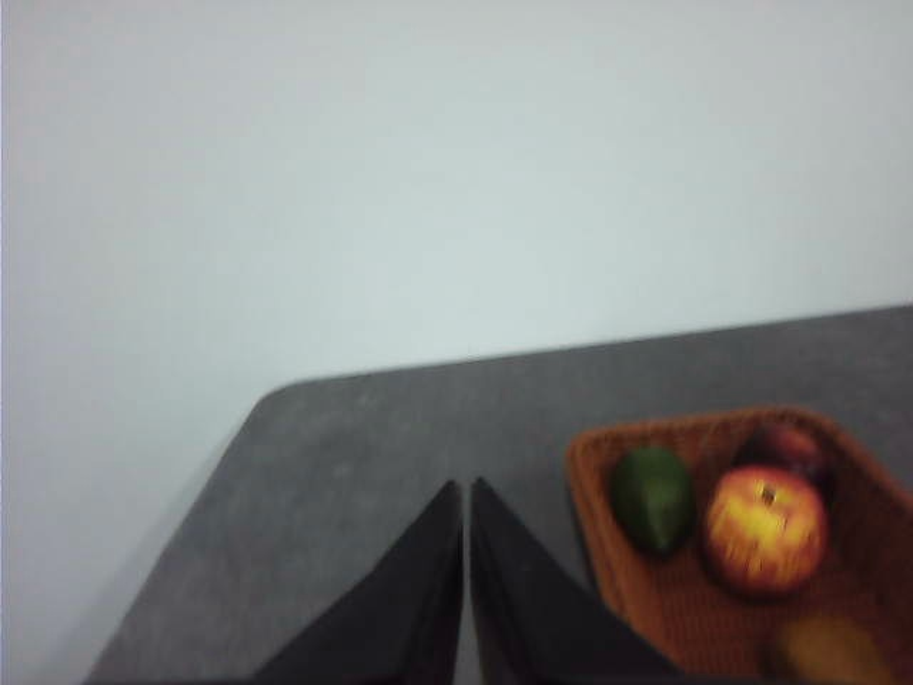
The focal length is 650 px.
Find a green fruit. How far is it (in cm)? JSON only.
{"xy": [655, 497], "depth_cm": 42.5}
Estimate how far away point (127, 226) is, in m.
0.699
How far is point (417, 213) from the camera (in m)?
0.707
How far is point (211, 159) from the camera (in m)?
0.674
